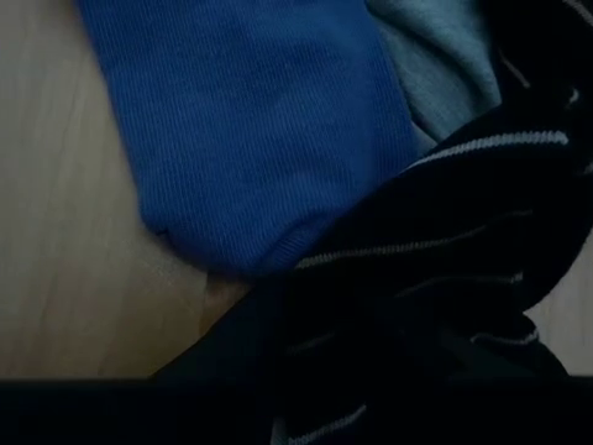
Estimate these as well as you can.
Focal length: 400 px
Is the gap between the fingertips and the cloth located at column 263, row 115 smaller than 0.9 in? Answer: no
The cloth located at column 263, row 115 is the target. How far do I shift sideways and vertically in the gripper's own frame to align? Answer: 0.6 in left, 1.8 in up
